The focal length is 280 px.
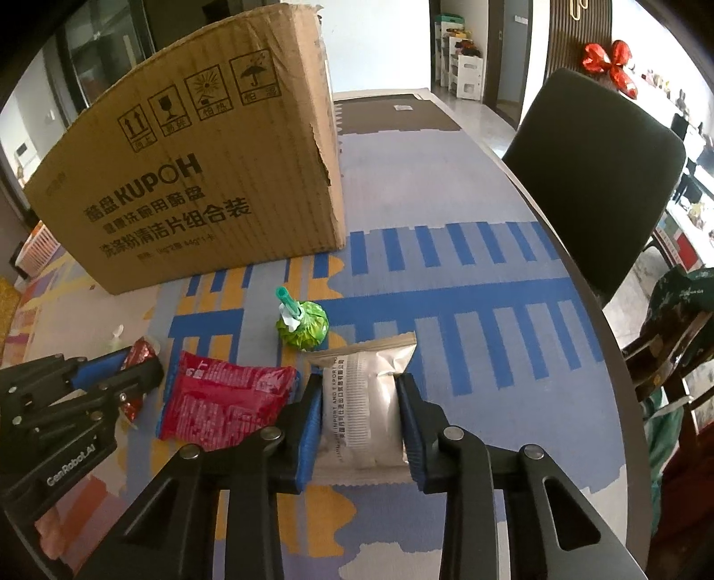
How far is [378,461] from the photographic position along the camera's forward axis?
0.294 feet

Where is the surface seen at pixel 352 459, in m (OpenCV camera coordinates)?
(-0.003, 0.056, 0.090)

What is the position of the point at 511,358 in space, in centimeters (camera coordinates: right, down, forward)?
(7.8, 2.7, 12.7)

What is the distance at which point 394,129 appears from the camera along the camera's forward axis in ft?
0.928

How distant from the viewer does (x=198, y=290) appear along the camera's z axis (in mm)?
172

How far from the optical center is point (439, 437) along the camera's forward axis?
0.072 m

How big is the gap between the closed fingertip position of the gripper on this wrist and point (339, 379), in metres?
0.032

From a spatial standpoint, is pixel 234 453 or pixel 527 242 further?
pixel 527 242

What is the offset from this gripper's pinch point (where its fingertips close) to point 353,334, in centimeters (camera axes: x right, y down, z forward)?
(-0.5, -2.2, 1.5)

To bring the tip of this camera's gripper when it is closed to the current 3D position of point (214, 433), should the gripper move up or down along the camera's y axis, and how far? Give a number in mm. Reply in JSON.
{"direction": "down", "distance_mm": 22}

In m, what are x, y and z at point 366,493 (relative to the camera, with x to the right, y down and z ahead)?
(0.002, 0.082, 0.101)

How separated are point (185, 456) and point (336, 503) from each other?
0.072m

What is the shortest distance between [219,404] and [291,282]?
0.086m

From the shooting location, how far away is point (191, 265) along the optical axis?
16.6cm

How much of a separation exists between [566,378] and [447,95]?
360.5cm

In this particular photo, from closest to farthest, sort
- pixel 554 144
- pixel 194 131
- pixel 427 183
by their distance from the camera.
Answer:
pixel 194 131 < pixel 427 183 < pixel 554 144

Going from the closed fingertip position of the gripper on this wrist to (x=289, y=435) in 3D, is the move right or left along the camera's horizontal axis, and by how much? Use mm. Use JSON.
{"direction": "left", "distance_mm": 23}

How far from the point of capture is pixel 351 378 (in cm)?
9.9

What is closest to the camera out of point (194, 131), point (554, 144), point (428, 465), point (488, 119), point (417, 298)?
point (428, 465)

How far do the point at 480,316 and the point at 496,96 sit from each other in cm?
350.9

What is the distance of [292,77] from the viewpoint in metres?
0.076

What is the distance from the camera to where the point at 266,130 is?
9.5 centimetres

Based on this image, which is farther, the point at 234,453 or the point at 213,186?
the point at 213,186

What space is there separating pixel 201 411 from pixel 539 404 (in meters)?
0.168

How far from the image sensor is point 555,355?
0.407 ft

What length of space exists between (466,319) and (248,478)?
12.7cm
